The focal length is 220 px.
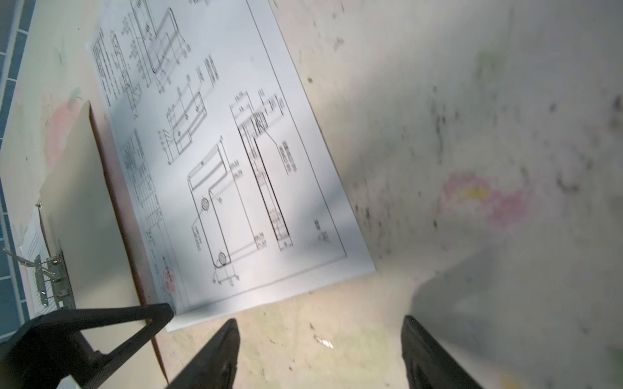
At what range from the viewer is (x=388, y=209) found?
0.099 meters

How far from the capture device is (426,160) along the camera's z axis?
9.1cm

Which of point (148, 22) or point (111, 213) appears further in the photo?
point (111, 213)

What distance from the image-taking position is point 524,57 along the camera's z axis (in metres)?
0.074

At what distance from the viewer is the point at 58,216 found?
324 millimetres

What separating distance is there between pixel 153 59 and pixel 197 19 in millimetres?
60

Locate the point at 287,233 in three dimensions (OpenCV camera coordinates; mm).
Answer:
(-16, 17, 127)

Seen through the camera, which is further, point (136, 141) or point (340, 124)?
point (136, 141)

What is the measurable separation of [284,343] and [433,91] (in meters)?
0.147

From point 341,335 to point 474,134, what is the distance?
0.106 metres

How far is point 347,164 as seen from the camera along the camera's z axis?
0.350 ft

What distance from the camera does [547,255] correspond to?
2.94 inches

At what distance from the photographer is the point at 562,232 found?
0.238 ft

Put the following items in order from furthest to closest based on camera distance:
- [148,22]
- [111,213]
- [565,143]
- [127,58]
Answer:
[111,213] > [127,58] > [148,22] > [565,143]

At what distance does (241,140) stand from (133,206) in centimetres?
15.6

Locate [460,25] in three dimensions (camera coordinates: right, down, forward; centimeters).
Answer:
(5.4, -6.2, 8.2)

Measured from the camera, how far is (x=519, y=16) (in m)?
0.074

